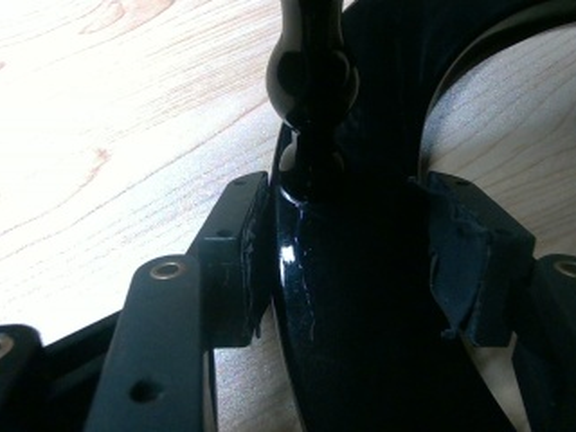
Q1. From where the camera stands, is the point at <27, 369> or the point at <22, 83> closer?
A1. point at <27, 369>

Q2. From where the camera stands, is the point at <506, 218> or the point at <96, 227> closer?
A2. point at <506, 218>

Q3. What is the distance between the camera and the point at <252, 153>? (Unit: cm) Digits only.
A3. 13.0

